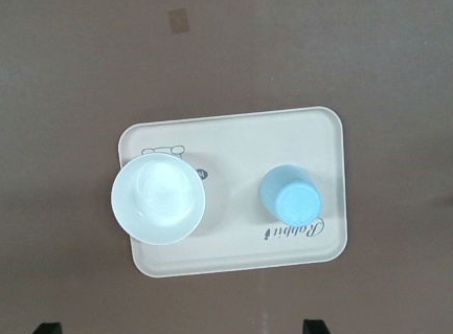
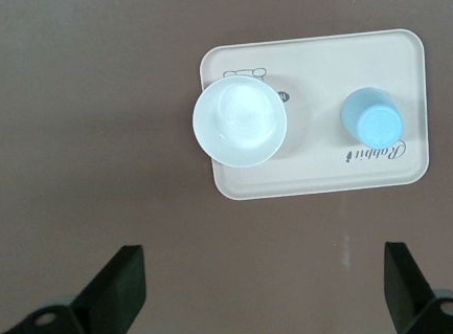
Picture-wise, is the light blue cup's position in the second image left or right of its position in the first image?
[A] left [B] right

[B]

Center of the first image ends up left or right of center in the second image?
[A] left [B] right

[B]

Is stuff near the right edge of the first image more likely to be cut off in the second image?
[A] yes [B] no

[A]

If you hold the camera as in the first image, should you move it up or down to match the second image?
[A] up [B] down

[B]

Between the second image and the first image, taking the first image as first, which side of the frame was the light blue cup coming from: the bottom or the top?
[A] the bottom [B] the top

[A]

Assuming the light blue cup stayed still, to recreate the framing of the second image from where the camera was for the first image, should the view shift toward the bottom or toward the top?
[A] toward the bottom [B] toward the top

[A]

